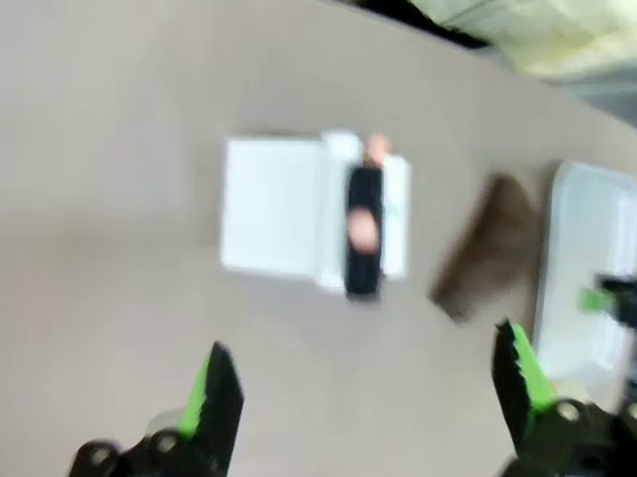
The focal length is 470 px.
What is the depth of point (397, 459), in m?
0.498
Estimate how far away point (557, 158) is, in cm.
61.5
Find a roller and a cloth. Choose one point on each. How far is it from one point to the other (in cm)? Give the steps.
Roller: at (363, 217), depth ≈ 25.7 cm
Cloth: at (486, 250), depth ≈ 52.1 cm
Offset in the image plane ≈ 15.2 cm
Depth offset = 52.1 − 25.7 = 26.4 cm
Distance = √(offset in the image plane² + depth offset²) = √(15.2² + 26.4²) = 30.5 cm
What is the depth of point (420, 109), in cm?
47.0
